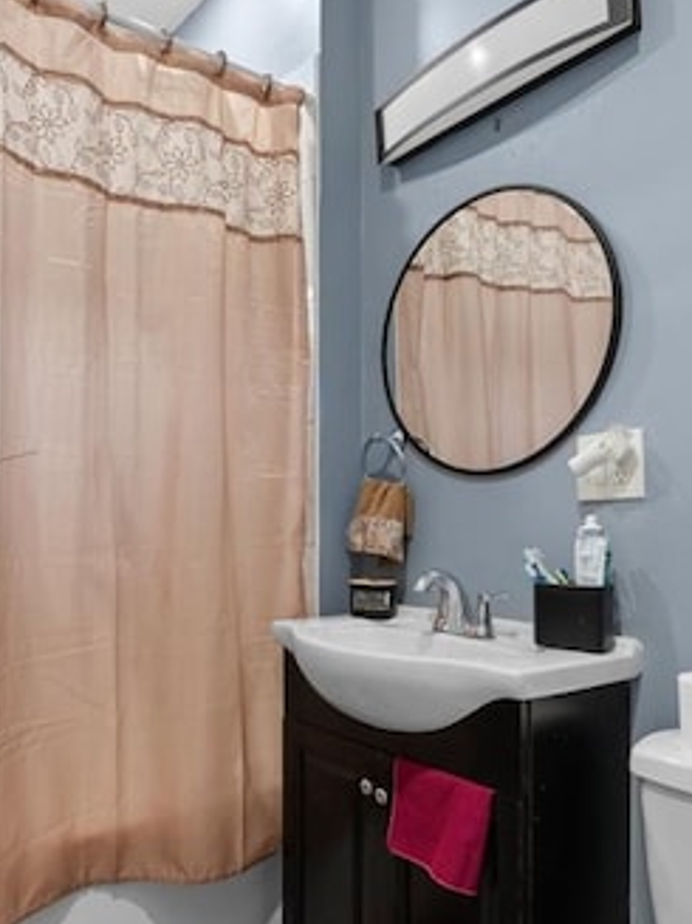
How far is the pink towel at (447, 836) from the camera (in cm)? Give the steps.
Edge pixels: (454, 774), (435, 885)
Real size ≈ 18.5 cm
Apparent size = √((454 - 435)² + (885 - 774)²) = 113 px
Focal length ≈ 770 px
Depth = focal length · real size / apparent size = 770 · 18.5 / 113 = 126.1 cm
